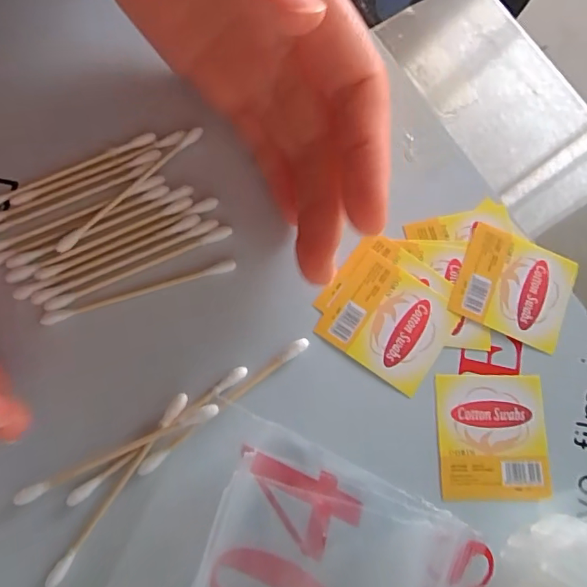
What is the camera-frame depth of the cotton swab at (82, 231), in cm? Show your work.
Opposite edges: (57, 251), (201, 127)
Physical size across the line of sight ≈ 7.2 cm
Size in the image = √((201 − 57)² + (251 − 127)²) = 190 px
Focal length ≈ 490 px
Distance = focal length × physical size / size in the image = 490 × 7.2 / 190 = 18.6 cm
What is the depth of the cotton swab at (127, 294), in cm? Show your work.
Opposite edges: (39, 320), (235, 263)
Physical size across the line of sight ≈ 7.4 cm
Size in the image = √((235 − 39)² + (320 − 263)²) = 204 px
Distance = focal length × physical size / size in the image = 490 × 7.4 / 204 = 17.8 cm
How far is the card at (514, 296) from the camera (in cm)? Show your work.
Opposite edges: (460, 268), (566, 308)
Physical size across the line of sight ≈ 4.3 cm
Size in the image = √((566 − 460)² + (308 − 268)²) = 113 px
Distance = focal length × physical size / size in the image = 490 × 4.3 / 113 = 18.6 cm
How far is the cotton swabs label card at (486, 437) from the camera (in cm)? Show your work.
Opposite edges: (493, 375), (493, 499)
Physical size across the line of sight ≈ 4.4 cm
Size in the image = 499 − 375 = 124 px
Distance = focal length × physical size / size in the image = 490 × 4.4 / 124 = 17.4 cm
